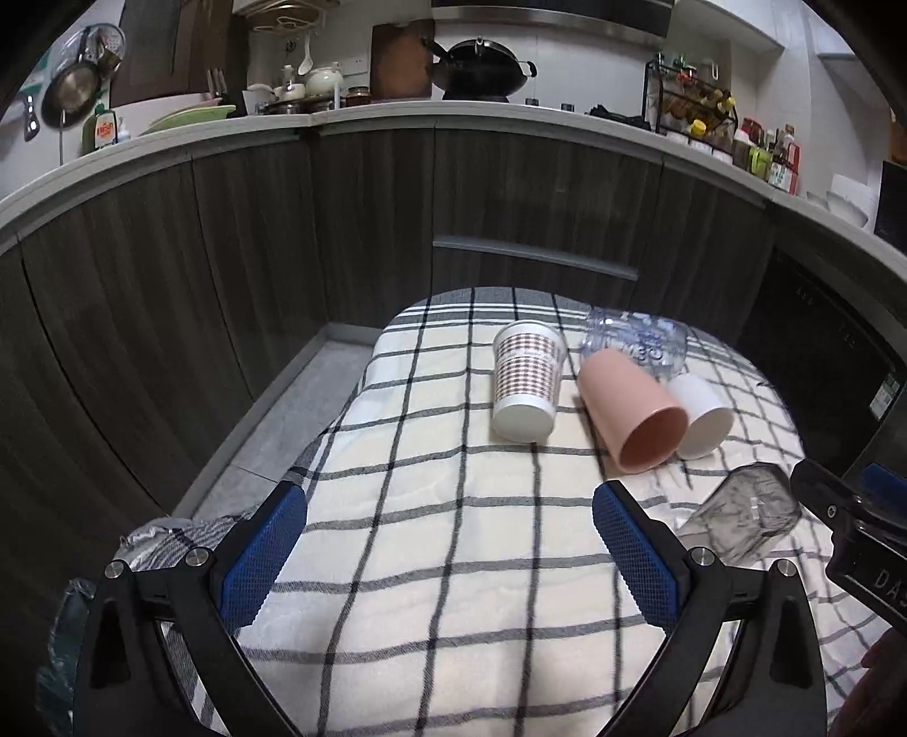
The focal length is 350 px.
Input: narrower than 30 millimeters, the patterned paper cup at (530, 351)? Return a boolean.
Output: false
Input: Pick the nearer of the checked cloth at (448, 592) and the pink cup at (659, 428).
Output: checked cloth
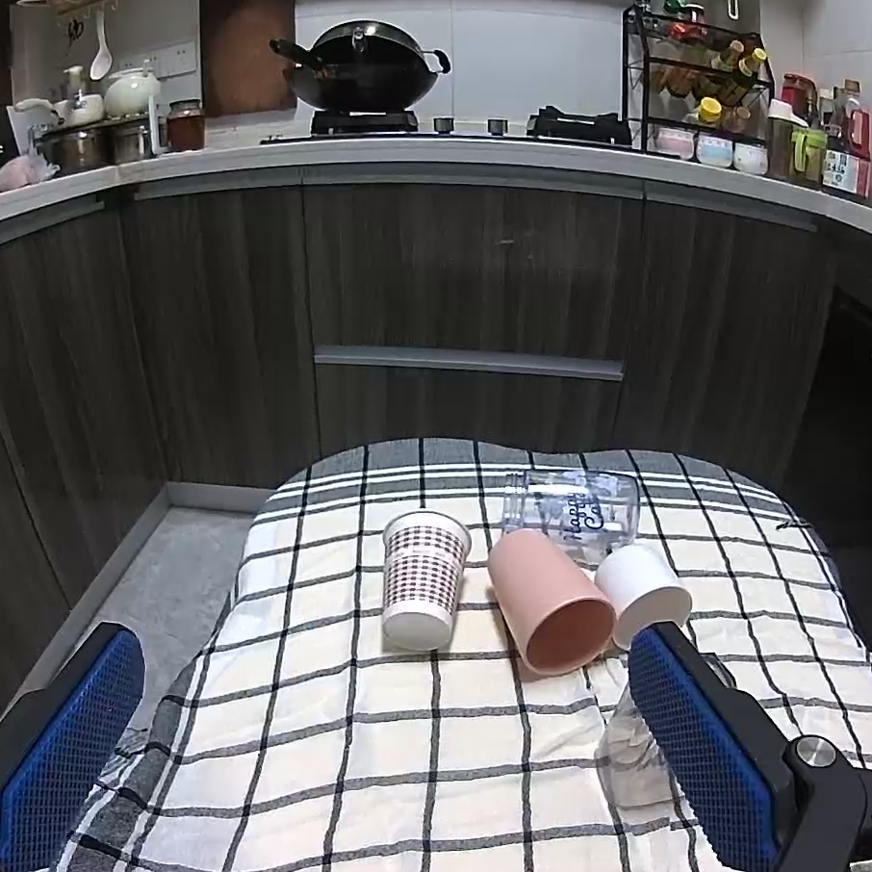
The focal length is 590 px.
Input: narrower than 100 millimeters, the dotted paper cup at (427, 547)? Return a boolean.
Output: true
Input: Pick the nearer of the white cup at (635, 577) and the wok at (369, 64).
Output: white cup
